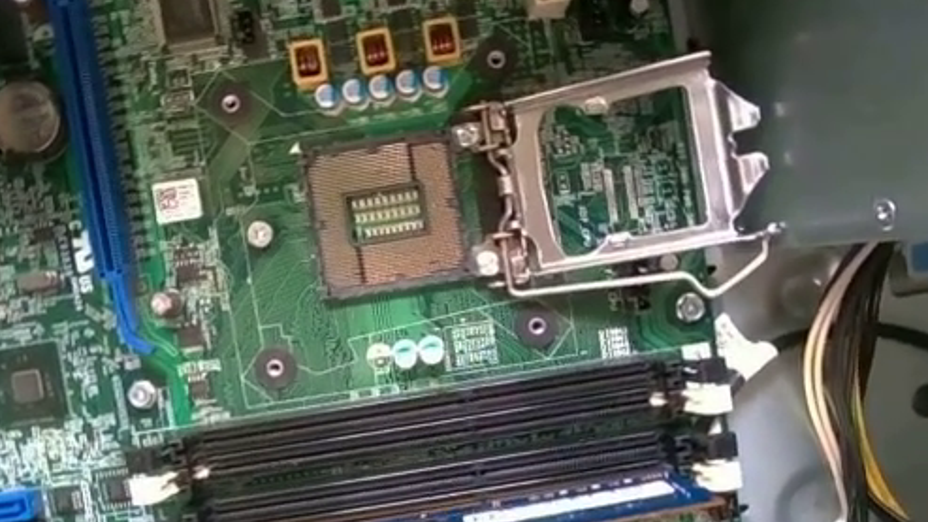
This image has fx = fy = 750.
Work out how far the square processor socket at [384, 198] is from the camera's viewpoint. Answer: I'd say 20.8 centimeters.
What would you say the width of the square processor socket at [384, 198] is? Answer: Somewhere near 4.0 centimeters.
